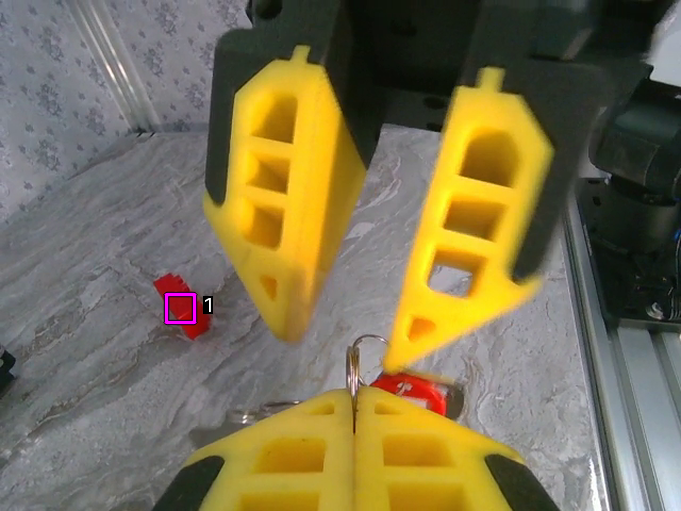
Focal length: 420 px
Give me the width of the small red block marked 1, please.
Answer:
0.026m
